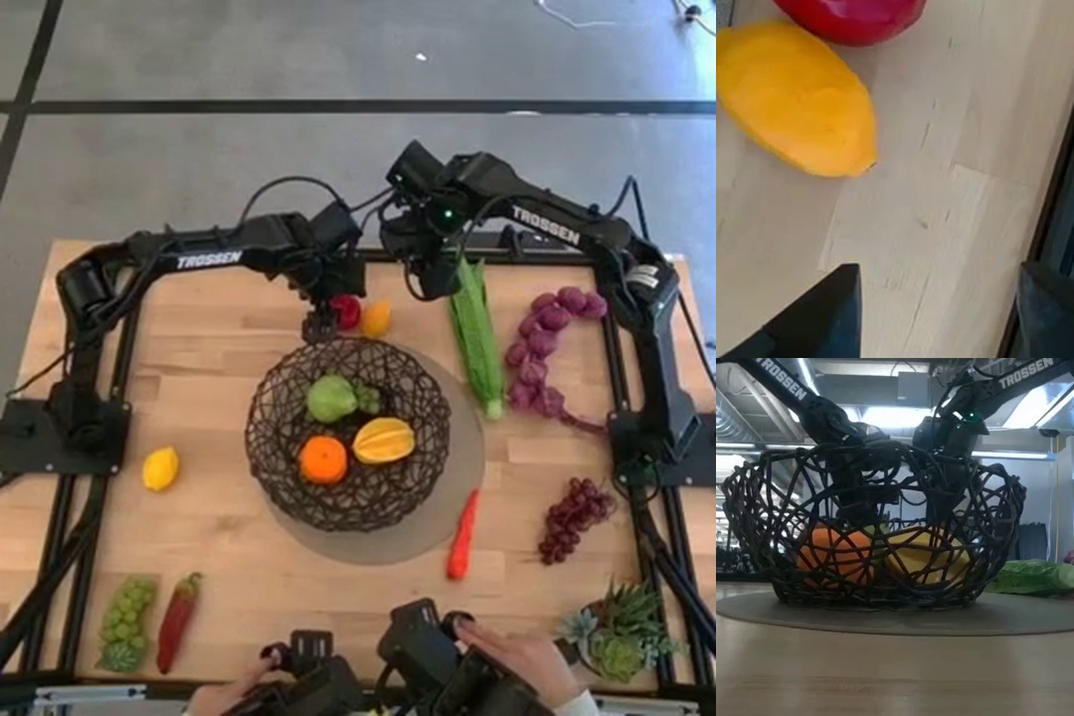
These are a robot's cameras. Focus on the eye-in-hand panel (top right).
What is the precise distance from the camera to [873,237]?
0.775 ft

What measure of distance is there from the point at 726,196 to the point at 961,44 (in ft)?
0.437

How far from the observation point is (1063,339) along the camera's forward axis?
0.080 meters

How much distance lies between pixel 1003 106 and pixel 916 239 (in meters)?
0.079

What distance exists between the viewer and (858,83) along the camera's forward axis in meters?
0.200

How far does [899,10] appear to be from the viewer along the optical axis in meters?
0.195

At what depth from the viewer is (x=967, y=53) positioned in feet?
0.797

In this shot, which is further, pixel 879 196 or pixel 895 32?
pixel 879 196

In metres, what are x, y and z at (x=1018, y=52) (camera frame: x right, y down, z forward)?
(0.061, -0.063, 0.248)

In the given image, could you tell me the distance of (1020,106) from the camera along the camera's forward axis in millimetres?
248

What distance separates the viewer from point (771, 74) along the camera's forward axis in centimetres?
18.8

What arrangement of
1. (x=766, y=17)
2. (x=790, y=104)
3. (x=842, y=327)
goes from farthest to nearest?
(x=766, y=17), (x=790, y=104), (x=842, y=327)

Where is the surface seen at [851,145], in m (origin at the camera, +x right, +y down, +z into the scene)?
(-0.018, -0.013, 0.197)

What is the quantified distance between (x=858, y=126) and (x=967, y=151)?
0.069 m

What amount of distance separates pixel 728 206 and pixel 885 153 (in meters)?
0.077

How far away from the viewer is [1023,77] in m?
0.248

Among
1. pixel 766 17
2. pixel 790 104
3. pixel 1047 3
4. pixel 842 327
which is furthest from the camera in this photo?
pixel 1047 3

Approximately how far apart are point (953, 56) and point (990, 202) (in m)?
0.074

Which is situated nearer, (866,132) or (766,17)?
(866,132)

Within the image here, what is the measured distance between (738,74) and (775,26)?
2.6cm

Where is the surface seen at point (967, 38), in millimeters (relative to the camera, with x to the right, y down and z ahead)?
(35, -68, 243)

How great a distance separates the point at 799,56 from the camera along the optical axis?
7.54 inches

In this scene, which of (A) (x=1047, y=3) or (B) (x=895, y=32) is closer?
(B) (x=895, y=32)
